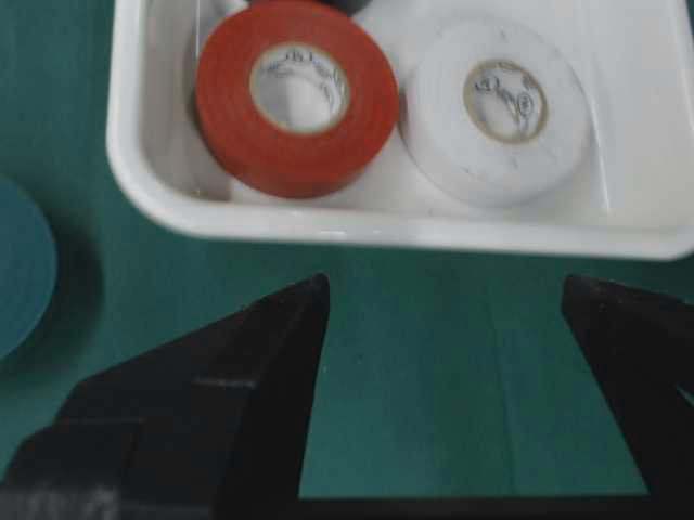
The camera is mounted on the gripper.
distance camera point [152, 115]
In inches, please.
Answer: ~9.0 inches
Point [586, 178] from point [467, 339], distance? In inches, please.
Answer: ~3.7 inches
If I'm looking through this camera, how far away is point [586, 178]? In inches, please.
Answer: ~11.9 inches
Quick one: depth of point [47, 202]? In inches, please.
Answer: ~9.7 inches
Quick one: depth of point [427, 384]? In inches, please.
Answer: ~10.3 inches
